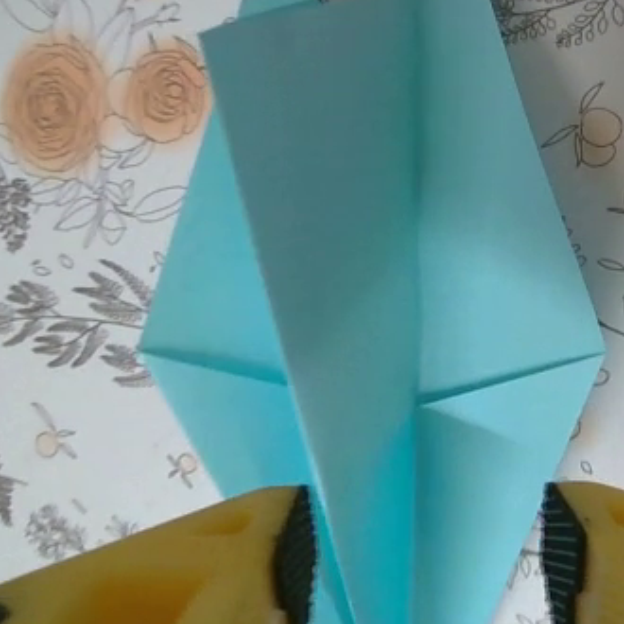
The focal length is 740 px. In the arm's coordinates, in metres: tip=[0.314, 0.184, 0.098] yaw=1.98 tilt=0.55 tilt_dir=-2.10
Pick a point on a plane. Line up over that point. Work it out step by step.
Plane: pixel (379, 294)
Where the gripper would land: (544, 393)
Gap right in the image ≈ -0.035 m
Gap up in the image ≈ 0.023 m
Image right, in the arm's axes = (cos(yaw), sin(yaw)) = (cos(1.98), sin(1.98)) = (-0.398, 0.917)
Image up, in the arm's axes = (-sin(yaw), cos(yaw)) = (-0.917, -0.398)
Move = gap right × image right + gap up × image up = -0.035 × (-0.398, 0.917) + 0.023 × (-0.917, -0.398) = (-0.007, -0.041) m
Target = tip + move = (0.314, 0.184) + (-0.007, -0.041) = (0.307, 0.143) m
Length of the move = √((-0.007)² + (-0.041)²) = 0.042 m
Lined up already (within 0.02 m)? 0.042 ≥ 0.02, so no
